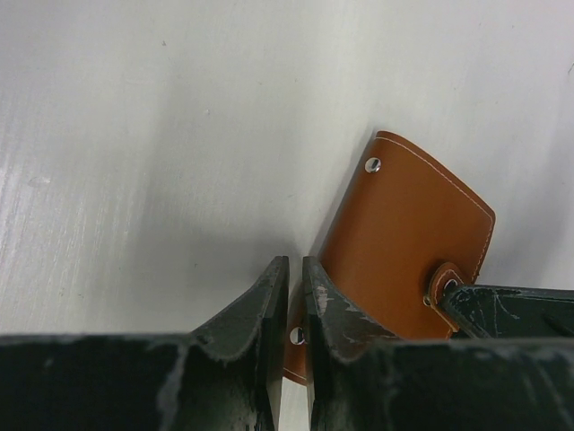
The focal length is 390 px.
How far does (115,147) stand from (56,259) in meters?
0.038

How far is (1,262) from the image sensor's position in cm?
11.2

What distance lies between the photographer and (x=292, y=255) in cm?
15.4

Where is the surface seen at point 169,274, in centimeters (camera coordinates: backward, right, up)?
(-13.4, -4.0, -2.0)

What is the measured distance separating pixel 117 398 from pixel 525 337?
0.151 metres

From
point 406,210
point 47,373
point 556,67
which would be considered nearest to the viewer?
point 47,373

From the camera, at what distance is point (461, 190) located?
17.1 cm

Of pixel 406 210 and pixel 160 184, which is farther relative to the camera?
pixel 406 210

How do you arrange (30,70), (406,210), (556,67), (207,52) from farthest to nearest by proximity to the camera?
(556,67) > (406,210) > (207,52) > (30,70)

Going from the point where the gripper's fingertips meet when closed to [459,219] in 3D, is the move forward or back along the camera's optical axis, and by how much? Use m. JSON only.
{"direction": "forward", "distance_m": 0.022}

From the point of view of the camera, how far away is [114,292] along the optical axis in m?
0.126

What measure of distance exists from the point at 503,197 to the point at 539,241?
0.047 meters

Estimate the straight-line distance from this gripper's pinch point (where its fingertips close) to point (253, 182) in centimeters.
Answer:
3.5

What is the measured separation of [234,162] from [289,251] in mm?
41

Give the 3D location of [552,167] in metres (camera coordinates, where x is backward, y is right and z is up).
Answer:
(-0.226, 0.159, 0.029)

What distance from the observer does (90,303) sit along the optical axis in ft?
0.405

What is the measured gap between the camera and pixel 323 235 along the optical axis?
0.523 ft

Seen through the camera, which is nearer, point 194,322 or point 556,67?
point 194,322

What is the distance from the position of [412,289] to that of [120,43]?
141 millimetres

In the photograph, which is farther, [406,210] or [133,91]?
[406,210]

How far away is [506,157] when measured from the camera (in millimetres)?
207

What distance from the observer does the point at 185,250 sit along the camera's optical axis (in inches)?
5.33

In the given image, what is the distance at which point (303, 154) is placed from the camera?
15.2 cm

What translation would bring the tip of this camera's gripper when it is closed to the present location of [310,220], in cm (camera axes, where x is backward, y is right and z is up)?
(-0.7, 0.7, 1.7)

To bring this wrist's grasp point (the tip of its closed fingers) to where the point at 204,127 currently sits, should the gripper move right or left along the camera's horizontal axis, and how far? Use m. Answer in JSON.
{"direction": "left", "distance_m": 0.030}

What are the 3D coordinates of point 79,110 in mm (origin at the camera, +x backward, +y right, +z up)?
(-117, -62, 31)

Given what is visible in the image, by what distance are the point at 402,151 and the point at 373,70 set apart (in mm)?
36
